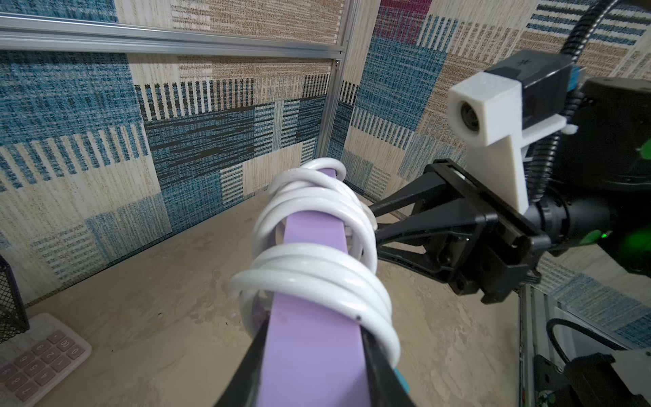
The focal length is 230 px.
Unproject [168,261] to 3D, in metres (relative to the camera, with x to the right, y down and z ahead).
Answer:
(-0.308, 0.126, 0.480)

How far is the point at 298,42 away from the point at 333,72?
21.4 centimetres

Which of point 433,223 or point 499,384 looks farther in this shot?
point 499,384

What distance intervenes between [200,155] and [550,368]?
81.0cm

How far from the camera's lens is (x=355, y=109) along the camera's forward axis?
75.6 cm

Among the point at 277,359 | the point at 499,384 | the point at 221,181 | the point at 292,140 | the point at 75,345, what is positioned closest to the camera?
the point at 277,359

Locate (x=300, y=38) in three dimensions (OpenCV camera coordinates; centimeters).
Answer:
(-3.8, -38.6, 59.0)

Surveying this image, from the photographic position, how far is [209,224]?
576mm

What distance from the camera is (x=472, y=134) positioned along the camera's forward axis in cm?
13.7

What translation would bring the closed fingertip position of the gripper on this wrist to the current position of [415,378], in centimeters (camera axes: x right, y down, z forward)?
(17.8, 24.9, 30.8)

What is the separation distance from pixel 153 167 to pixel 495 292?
0.541 m

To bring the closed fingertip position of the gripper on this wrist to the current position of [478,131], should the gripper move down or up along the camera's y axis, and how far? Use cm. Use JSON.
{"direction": "up", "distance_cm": 8.7}

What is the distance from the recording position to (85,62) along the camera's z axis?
30.9 cm

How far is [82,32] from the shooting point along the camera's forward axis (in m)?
0.272

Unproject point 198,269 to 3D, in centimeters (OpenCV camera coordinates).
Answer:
(-24.4, 14.1, 47.8)

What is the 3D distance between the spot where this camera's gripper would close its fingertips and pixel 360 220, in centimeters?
5.0

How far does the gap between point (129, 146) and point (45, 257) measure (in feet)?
0.688

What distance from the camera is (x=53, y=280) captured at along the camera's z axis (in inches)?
15.31

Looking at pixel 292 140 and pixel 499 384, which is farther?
pixel 292 140

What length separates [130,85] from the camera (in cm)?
36.1

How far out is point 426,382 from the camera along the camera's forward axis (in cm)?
40.1

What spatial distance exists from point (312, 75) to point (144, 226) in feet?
1.899

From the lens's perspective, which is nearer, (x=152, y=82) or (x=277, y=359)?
(x=277, y=359)

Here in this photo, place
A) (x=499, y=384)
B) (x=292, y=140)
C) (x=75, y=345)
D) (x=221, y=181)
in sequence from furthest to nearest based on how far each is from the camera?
(x=292, y=140) → (x=221, y=181) → (x=499, y=384) → (x=75, y=345)

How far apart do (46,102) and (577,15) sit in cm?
86.5

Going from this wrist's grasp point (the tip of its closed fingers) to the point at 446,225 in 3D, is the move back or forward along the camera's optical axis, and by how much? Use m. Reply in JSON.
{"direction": "forward", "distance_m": 0.056}

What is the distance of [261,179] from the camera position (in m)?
0.734
